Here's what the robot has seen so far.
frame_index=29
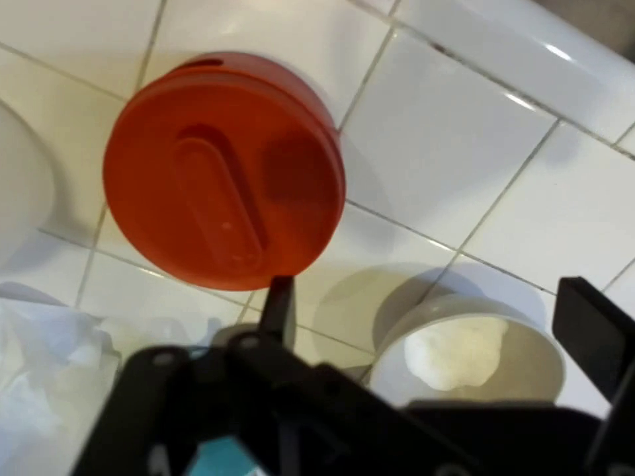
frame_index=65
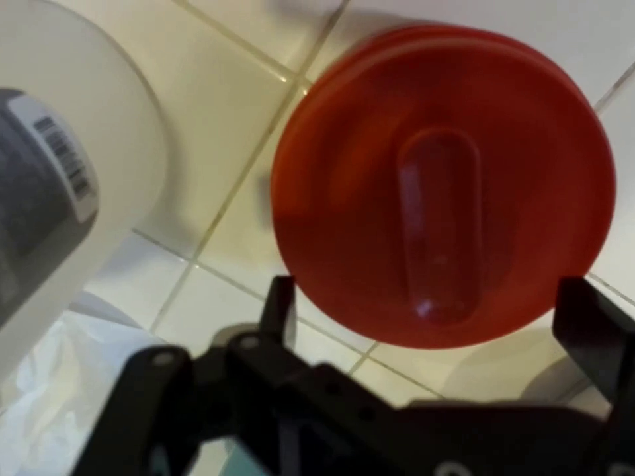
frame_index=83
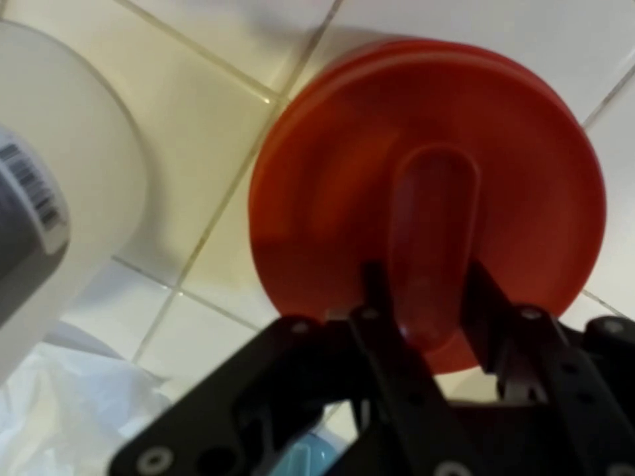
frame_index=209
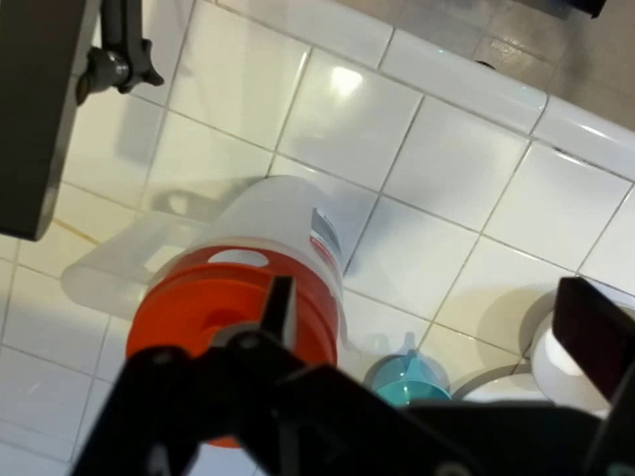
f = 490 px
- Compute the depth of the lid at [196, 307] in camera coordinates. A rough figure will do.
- 26 cm
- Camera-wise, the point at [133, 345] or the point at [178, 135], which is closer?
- the point at [133, 345]
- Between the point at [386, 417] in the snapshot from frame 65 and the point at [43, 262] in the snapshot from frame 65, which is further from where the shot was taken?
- the point at [43, 262] in the snapshot from frame 65
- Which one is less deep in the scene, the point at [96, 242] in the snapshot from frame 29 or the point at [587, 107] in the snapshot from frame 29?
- the point at [587, 107] in the snapshot from frame 29
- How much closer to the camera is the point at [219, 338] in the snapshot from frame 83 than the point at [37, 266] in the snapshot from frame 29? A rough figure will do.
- 8 cm
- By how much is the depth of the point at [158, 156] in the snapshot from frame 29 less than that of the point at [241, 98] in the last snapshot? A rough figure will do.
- 23 cm
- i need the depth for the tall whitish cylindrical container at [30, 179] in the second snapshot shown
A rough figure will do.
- 13 cm
